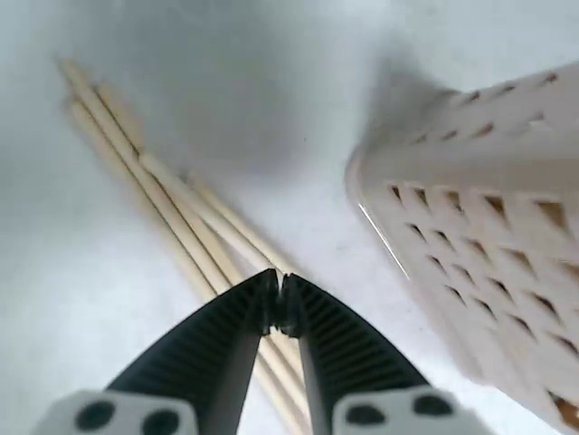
Pixel (384,97) is how far from the camera, in centimetres? No need to be exact.
18 centimetres

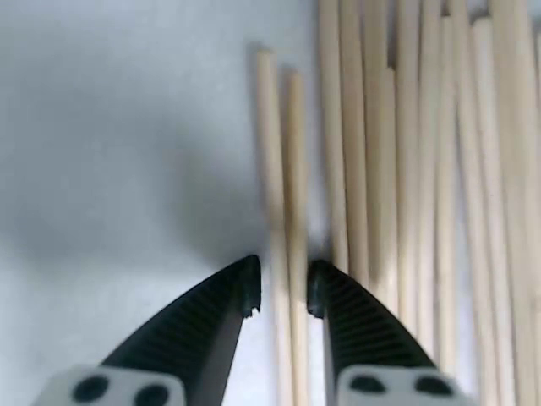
Pixel (168,326) is how far from the camera, in centimetres? No need to be exact.
9 centimetres

